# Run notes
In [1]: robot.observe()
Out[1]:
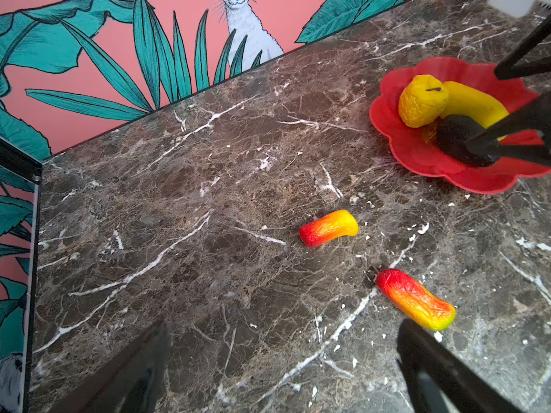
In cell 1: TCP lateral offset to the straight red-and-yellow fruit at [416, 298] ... 0.154 metres right
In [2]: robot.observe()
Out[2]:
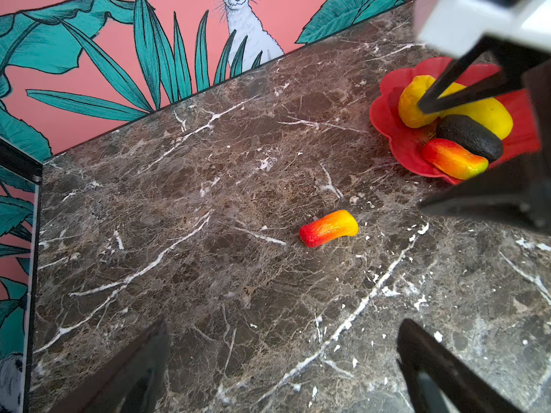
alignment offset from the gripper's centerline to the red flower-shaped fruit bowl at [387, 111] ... 0.189 metres right, 0.035 metres up
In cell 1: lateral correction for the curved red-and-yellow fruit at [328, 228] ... right
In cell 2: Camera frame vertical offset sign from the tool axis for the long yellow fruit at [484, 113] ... up
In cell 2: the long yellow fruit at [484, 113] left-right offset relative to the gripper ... 0.296 metres right
